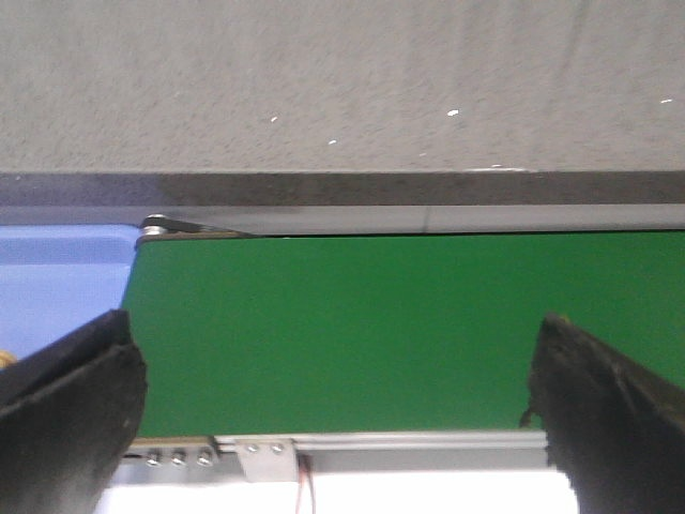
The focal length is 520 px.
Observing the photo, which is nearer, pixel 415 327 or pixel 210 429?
pixel 210 429

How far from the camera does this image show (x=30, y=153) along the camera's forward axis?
433 millimetres

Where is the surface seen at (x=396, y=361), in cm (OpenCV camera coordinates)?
(3.4, 8.1, 33.3)

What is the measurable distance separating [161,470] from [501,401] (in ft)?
0.749

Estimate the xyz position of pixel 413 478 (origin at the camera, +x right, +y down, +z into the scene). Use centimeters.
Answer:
(4.7, 16.3, 35.2)

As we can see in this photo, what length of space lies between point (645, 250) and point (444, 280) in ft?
0.510

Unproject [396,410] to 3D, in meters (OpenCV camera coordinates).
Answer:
(0.031, 0.105, 0.311)

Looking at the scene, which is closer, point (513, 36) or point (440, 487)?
point (440, 487)

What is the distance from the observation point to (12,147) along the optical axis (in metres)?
0.439

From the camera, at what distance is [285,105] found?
48.7cm

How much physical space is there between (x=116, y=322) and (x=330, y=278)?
11.48 inches

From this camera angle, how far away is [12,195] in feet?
1.431

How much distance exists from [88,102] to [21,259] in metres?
0.153

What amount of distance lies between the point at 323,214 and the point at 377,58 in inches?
7.79

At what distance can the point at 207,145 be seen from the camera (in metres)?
0.444

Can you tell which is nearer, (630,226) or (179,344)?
(179,344)

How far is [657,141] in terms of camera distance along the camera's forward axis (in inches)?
17.71

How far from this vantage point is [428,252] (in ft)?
1.292

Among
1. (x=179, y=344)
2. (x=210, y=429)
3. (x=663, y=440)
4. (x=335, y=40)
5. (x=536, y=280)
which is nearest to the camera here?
(x=663, y=440)

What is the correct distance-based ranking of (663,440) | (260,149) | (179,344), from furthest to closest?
(260,149), (179,344), (663,440)

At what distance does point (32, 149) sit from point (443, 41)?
416mm

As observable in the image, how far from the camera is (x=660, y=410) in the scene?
0.067 meters

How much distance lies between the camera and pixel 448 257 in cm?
39.1
